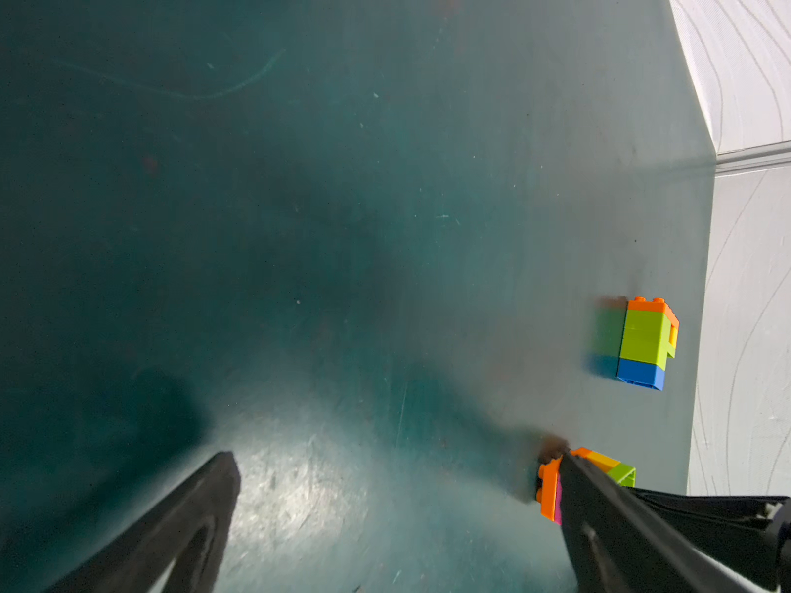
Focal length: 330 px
> Relative to the gripper, how far over to the left or right is the lime-and-blue build at (651, 326)? Answer in a sentence.
The side-to-side move that centers the gripper on the lime-and-blue build at (651, 326) is 23.9 centimeters to the right.
> Along the approach vector, what's the offset from the TCP to the lime-and-blue build at (651, 326)? Answer in a sentence.
The lime-and-blue build at (651, 326) lies ahead of the gripper tips, along the gripper axis, by 20.4 centimeters.
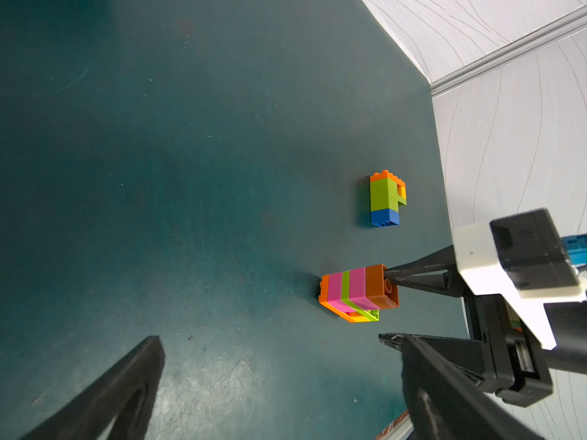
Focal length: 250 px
> Relative to the gripper, how far over to the left or right is the lime-and-blue build at (387, 187)? Answer in a sentence.
The side-to-side move that centers the gripper on the lime-and-blue build at (387, 187) is 15.8 centimeters to the right.
> Along the approach vector, what's the offset from the TCP to the lime-and-blue build at (387, 187)? Answer in a sentence.
The lime-and-blue build at (387, 187) lies ahead of the gripper tips, along the gripper axis, by 29.1 centimeters.
